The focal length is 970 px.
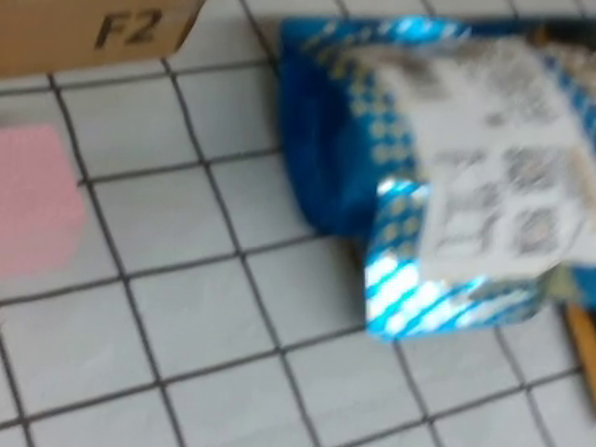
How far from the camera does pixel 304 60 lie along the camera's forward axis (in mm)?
393

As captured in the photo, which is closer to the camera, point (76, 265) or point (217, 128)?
point (76, 265)

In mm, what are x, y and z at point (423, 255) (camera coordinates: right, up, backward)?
(45, -12, -354)

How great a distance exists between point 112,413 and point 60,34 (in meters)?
0.13

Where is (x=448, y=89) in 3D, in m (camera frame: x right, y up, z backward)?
(0.056, 0.050, -0.376)

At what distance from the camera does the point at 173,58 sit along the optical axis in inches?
15.55

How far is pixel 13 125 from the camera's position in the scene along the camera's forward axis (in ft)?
1.15

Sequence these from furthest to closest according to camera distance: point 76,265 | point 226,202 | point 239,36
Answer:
point 239,36 > point 226,202 > point 76,265

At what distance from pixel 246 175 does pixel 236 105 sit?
32 millimetres

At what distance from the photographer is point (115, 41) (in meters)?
0.36

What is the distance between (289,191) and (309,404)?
0.291ft

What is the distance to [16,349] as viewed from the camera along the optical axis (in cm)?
31.1

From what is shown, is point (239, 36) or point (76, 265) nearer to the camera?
point (76, 265)

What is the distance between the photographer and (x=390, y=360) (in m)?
0.37

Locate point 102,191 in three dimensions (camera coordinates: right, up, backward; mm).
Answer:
(-71, 12, -353)

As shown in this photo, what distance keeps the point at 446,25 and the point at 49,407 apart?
24.5cm

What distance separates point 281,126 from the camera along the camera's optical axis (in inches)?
15.61

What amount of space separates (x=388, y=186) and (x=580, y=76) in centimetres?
11.7

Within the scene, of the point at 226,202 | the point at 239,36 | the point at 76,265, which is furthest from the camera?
the point at 239,36

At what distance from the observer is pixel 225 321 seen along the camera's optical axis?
13.73 inches

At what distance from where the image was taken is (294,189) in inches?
15.30

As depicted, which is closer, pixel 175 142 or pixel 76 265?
pixel 76 265

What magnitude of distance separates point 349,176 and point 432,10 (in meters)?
0.15
